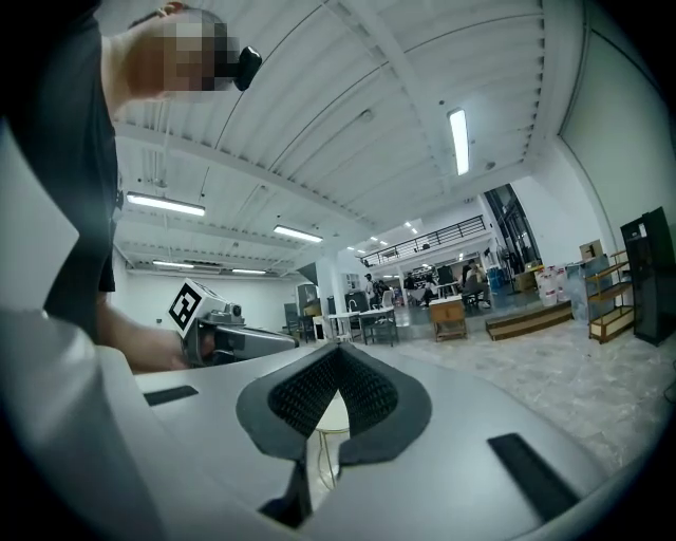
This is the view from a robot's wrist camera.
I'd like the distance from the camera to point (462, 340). 89.1 inches or so.
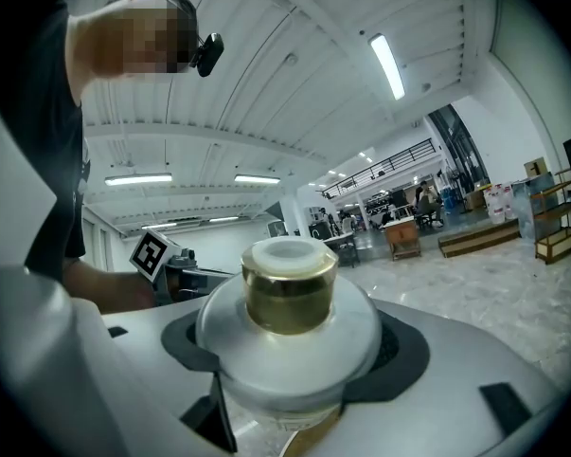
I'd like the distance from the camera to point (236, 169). 121.8 inches or so.
